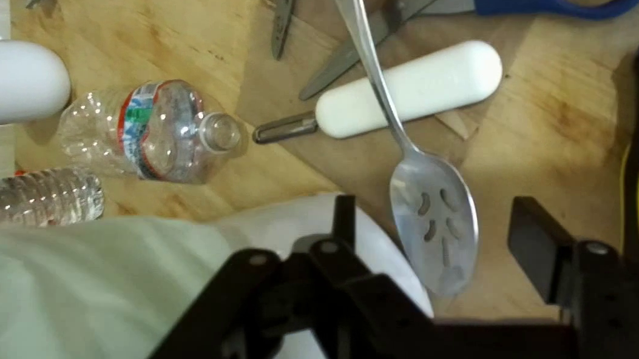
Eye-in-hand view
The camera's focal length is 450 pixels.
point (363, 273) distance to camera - 4.1 inches
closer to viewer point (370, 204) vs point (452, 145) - point (452, 145)
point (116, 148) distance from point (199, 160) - 3.3 inches
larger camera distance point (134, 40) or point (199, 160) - point (134, 40)
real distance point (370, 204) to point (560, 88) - 5.1 inches
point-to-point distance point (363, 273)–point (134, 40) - 14.5 inches
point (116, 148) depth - 14.8 inches
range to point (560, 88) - 7.8 inches
